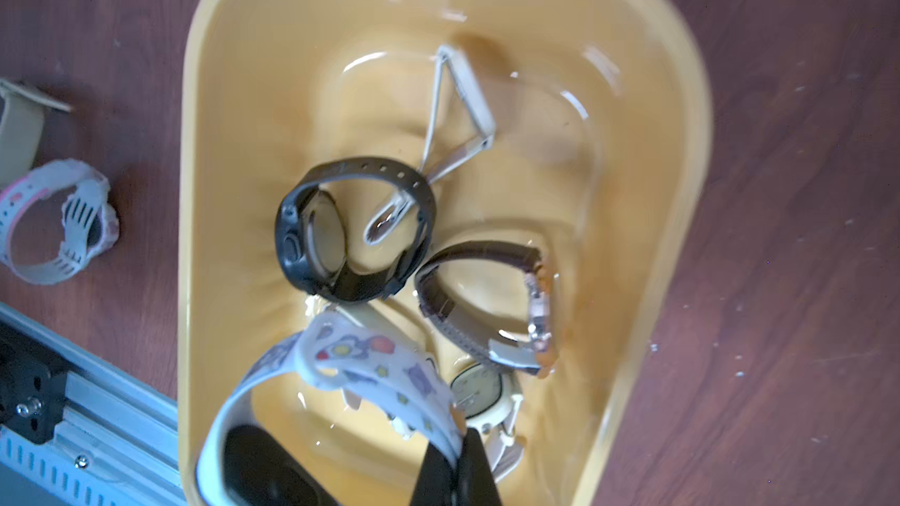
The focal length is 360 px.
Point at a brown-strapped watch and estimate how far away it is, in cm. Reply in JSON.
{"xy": [501, 353], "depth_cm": 16.6}
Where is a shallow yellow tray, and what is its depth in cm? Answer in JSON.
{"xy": [323, 23], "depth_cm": 14.7}
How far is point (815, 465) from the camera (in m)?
0.17
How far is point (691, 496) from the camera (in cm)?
18.7
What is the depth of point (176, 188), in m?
0.20
